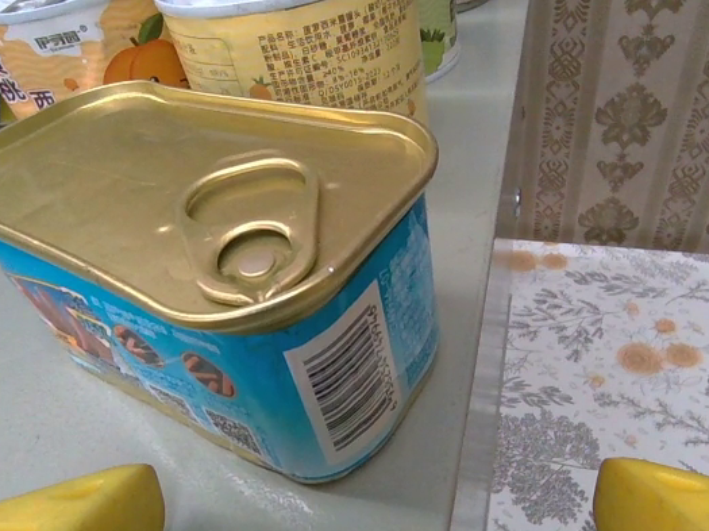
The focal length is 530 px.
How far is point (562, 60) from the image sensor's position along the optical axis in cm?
52.8

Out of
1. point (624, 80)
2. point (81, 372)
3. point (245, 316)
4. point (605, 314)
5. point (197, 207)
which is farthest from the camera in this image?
point (605, 314)

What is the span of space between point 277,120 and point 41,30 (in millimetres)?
108

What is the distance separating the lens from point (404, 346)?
9.5 centimetres

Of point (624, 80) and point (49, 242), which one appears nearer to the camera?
point (49, 242)

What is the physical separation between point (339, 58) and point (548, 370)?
0.45m

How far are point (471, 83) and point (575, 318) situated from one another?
1.348 feet

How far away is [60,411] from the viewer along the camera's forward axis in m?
0.12

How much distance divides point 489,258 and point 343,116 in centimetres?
6.1

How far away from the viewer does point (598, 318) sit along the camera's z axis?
0.55 meters

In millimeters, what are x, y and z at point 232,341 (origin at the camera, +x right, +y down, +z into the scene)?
(-16, 10, 71)

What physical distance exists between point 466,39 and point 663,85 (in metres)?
0.37

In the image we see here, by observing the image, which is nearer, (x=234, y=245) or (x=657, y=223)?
(x=234, y=245)

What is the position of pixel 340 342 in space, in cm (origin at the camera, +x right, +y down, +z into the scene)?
(-0.2, 1.1, 7.7)

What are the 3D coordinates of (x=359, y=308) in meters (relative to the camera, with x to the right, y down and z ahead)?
(0.001, 0.006, 0.078)

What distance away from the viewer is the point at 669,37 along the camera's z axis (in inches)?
19.12

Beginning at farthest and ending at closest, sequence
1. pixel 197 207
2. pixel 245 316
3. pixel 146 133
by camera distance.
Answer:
pixel 146 133 → pixel 197 207 → pixel 245 316

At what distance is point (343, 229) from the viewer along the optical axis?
0.07 meters

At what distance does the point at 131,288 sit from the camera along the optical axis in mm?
72

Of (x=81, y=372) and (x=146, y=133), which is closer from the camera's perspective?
(x=146, y=133)

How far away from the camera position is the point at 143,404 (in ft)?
0.40

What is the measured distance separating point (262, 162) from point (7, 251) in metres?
0.05

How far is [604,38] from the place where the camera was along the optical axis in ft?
1.65
